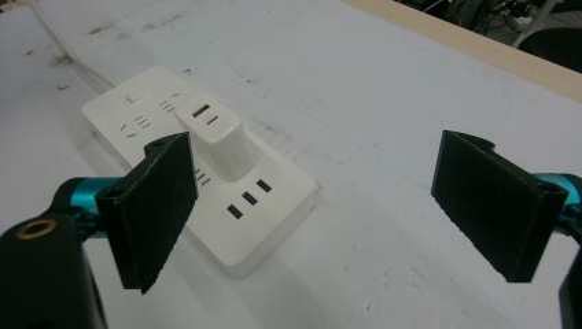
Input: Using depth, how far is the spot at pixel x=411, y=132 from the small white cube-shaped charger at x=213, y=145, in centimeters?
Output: approximately 19.2 centimeters
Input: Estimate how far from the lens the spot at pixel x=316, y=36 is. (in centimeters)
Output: approximately 38.0 centimeters
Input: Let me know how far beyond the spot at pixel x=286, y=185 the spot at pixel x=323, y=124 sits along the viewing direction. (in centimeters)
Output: approximately 7.5 centimeters
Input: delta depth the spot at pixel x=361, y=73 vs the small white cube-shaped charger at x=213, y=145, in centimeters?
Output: approximately 15.4 centimeters
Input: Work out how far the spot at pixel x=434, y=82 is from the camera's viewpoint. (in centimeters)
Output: approximately 32.5 centimeters
